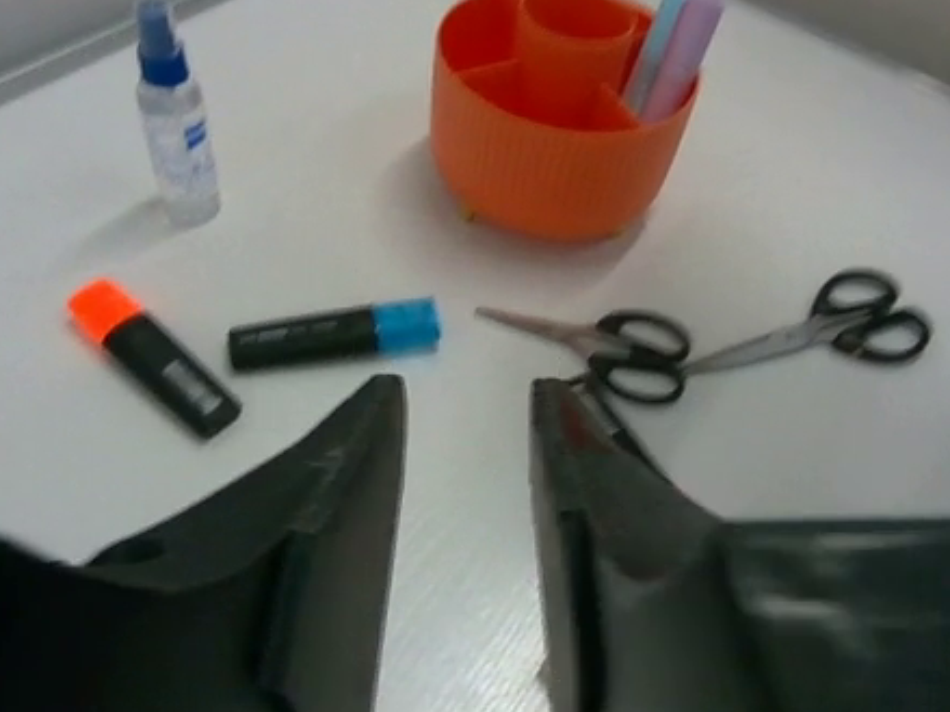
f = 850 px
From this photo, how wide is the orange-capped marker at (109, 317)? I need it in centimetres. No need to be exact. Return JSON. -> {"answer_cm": 2}
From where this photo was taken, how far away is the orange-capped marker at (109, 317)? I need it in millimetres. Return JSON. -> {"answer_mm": 407}
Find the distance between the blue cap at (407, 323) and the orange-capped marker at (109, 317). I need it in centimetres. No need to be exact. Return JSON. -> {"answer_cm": 14}
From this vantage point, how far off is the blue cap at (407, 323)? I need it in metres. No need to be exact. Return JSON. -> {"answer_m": 0.42}
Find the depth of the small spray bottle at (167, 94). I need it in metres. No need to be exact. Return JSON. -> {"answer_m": 0.41}
